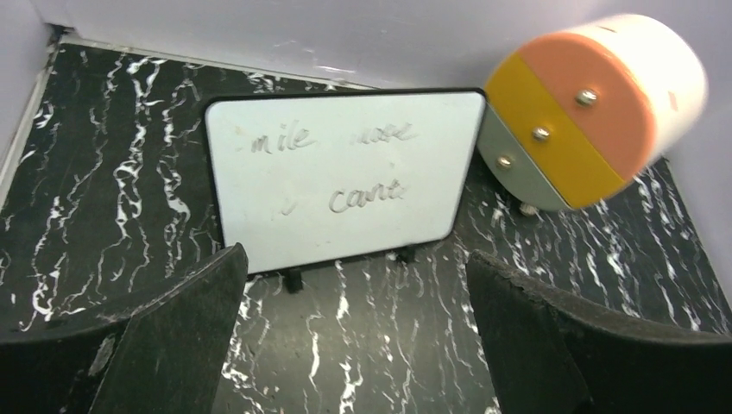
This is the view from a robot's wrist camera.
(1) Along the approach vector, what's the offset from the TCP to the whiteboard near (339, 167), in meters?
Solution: Close to 0.204 m.
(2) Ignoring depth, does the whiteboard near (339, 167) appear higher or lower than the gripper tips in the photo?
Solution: In the photo, the whiteboard near (339, 167) appears higher than the gripper tips.
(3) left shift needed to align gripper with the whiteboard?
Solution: yes
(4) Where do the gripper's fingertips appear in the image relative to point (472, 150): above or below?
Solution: The gripper's fingertips appear below point (472, 150) in the image.
